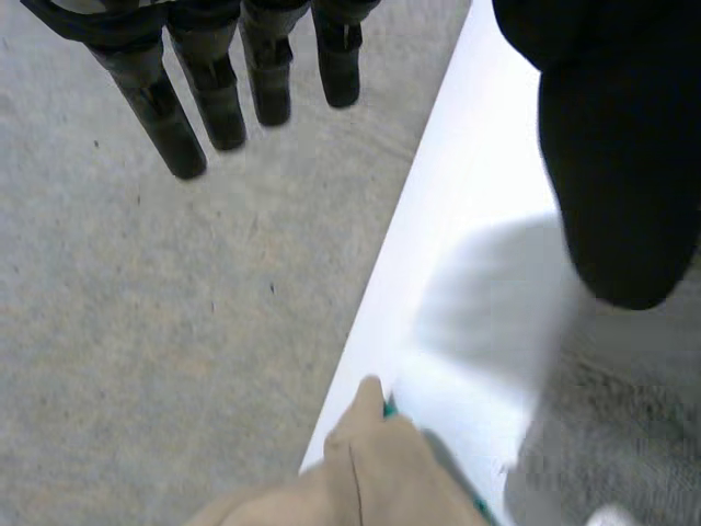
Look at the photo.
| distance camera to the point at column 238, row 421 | 460 millimetres |
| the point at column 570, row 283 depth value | 183 millimetres |
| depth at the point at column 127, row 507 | 431 millimetres |
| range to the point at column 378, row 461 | 184 millimetres |
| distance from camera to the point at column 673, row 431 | 125 millimetres |
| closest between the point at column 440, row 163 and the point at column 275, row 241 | the point at column 440, row 163 |
